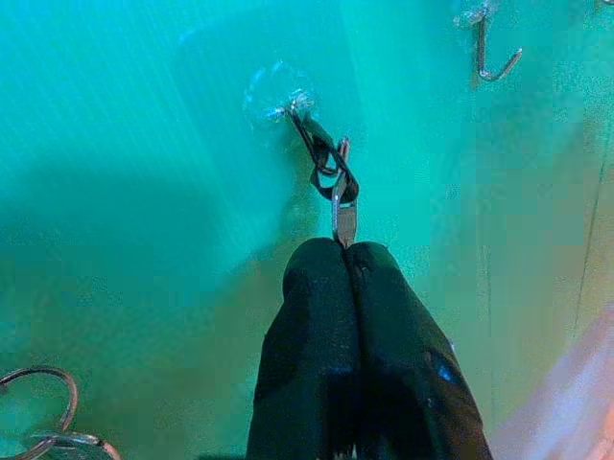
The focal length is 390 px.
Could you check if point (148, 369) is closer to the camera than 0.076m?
no

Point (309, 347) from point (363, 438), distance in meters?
0.019

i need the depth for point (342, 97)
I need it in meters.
0.115

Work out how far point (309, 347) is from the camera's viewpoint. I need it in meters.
0.061

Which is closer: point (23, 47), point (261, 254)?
point (23, 47)

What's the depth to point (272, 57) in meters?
0.100

